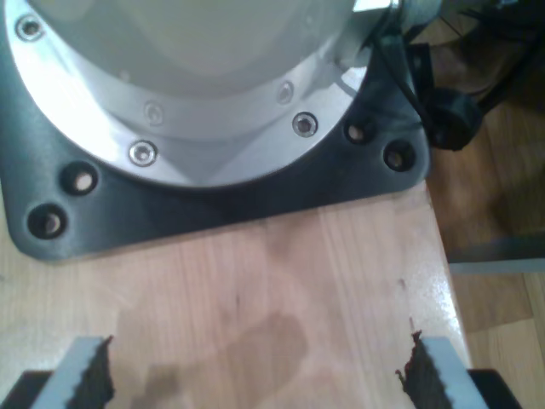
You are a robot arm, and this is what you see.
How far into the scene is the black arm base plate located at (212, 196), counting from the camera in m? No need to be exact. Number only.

0.16

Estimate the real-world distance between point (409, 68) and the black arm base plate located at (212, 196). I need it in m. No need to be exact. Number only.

0.09

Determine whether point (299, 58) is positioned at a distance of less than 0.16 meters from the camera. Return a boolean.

true

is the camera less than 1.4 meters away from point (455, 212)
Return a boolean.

true

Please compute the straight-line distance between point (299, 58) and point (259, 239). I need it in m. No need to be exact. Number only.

0.10

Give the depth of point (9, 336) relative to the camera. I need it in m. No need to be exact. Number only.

0.17

